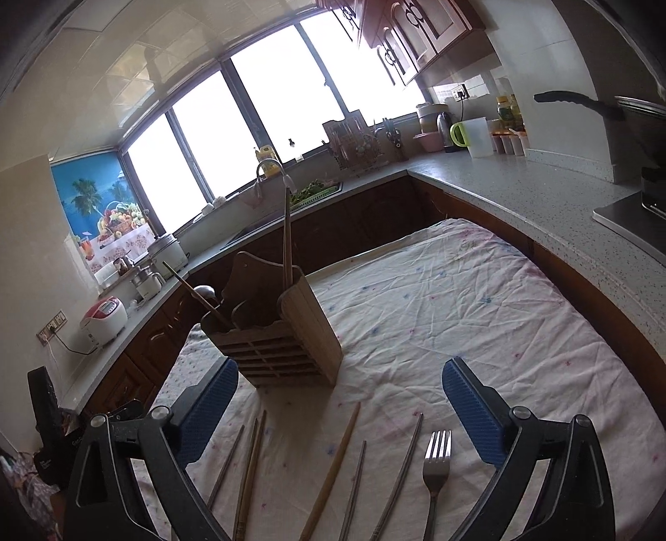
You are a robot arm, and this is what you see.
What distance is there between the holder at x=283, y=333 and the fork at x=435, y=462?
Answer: around 0.200m
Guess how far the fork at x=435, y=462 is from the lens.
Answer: around 0.167m
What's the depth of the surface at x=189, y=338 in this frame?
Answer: around 0.637m
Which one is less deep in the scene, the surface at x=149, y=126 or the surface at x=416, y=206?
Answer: the surface at x=416, y=206
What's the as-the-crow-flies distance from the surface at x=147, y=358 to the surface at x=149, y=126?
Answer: around 2.083m
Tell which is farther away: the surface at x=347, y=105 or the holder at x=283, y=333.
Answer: the surface at x=347, y=105
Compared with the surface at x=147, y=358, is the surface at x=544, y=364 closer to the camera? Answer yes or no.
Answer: yes
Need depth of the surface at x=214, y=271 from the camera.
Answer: around 1.427m
